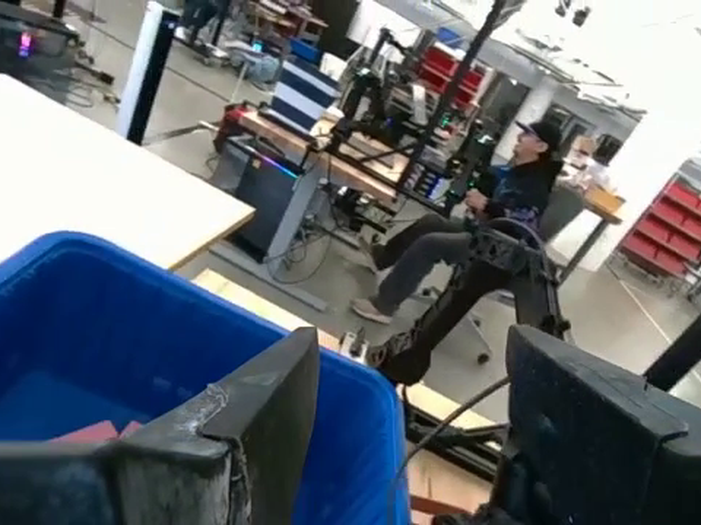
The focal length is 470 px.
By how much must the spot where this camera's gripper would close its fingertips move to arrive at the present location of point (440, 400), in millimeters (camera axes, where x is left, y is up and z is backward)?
(-161, -251, -809)

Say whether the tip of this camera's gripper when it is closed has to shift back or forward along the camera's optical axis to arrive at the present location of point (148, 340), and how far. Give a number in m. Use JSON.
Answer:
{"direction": "forward", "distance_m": 0.462}

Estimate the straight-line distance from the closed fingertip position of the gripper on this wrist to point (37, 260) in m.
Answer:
0.489

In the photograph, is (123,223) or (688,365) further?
(123,223)

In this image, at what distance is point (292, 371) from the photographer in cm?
8.2

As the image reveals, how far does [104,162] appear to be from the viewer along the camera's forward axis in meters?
1.130

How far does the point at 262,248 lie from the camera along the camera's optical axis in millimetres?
2763

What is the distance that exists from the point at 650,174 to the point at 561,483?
5836 millimetres

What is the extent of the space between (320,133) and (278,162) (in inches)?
13.48

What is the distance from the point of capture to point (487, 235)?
625 millimetres

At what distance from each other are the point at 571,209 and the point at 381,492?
3.574 metres

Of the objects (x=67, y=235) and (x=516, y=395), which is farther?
(x=67, y=235)

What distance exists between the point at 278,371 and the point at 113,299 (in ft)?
1.754

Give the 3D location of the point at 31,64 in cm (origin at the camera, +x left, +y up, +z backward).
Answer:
(218.4, 135.8, -335.0)

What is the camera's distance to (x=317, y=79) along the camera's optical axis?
2140 mm

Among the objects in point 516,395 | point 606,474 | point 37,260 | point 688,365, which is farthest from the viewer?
point 688,365

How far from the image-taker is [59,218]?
0.884m

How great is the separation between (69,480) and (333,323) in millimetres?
2627

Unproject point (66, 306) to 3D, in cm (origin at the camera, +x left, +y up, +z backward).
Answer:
(32.2, -5.1, -55.2)

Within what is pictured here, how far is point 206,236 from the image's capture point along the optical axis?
1.066 metres

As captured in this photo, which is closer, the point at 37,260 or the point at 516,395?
the point at 516,395

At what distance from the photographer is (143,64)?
278.8 cm

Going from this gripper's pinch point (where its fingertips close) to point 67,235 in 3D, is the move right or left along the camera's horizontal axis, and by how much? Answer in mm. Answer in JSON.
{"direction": "left", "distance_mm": 316}

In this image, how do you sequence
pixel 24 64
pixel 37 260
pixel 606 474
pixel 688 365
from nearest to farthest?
1. pixel 606 474
2. pixel 37 260
3. pixel 688 365
4. pixel 24 64

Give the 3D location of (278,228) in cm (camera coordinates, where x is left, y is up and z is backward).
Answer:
(39.6, 19.0, -265.8)

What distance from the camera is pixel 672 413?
63 mm

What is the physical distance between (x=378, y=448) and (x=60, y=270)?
395mm
